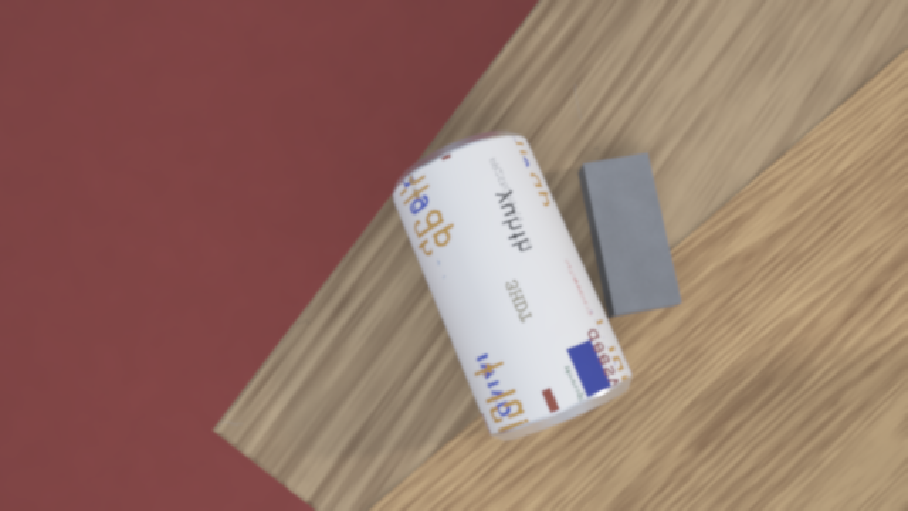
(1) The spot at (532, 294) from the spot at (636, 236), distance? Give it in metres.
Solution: 0.08 m.
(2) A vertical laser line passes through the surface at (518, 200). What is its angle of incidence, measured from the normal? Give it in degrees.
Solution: 25 deg.
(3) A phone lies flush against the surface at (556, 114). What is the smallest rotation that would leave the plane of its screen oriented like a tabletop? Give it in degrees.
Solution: 0 deg.
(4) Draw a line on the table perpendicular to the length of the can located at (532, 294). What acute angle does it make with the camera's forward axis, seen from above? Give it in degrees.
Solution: 67 deg.
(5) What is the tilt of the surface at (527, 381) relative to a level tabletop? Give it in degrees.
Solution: 21 deg.
